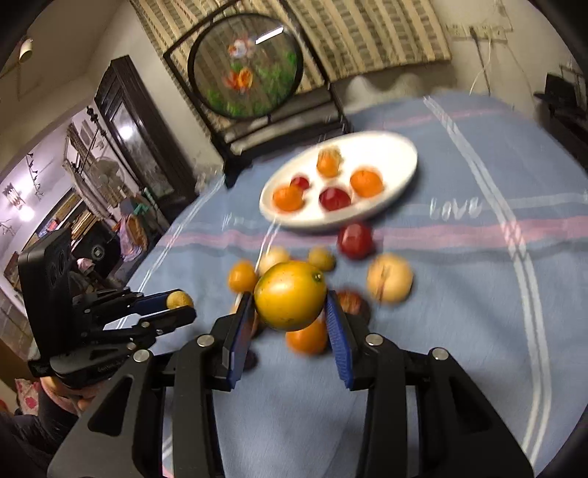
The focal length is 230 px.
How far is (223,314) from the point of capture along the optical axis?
0.262 metres

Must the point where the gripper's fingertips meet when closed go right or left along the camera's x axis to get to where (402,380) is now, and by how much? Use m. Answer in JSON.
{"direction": "right", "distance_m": 0.033}

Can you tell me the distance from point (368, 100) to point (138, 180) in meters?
1.904

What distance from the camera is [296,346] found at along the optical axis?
172 millimetres

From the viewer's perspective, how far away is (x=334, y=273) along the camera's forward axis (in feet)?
0.773

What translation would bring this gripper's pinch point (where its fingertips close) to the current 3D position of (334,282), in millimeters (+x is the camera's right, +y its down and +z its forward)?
(43, 8, 98)

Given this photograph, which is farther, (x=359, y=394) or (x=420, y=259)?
(x=420, y=259)

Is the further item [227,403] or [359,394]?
[227,403]

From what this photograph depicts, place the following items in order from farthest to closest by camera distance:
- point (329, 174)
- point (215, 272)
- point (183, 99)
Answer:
point (183, 99)
point (329, 174)
point (215, 272)

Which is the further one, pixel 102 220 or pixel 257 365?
pixel 102 220

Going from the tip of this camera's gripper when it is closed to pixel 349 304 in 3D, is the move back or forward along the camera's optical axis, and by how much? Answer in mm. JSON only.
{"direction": "forward", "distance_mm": 50}

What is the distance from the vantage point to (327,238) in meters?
0.277

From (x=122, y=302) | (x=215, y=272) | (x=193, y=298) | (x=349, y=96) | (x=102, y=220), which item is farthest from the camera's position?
(x=102, y=220)

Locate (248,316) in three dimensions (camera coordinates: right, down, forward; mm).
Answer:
(-20, 37, 104)

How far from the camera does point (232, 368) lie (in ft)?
0.221

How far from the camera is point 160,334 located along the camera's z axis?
0.151 metres

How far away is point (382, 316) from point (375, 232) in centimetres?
10.4

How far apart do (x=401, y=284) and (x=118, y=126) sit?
2090mm

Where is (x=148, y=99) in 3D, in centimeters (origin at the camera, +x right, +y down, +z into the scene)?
(-104.5, -102.6, 116.8)

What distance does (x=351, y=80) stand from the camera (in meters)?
0.858

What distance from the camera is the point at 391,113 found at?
458 mm

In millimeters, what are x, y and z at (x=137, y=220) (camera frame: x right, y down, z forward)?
(-1344, -168, 1635)

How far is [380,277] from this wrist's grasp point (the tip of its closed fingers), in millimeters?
87

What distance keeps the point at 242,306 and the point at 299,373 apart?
0.366 feet

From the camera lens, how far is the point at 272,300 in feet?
0.343

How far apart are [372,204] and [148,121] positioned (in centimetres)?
167.7

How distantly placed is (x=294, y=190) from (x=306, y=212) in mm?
36
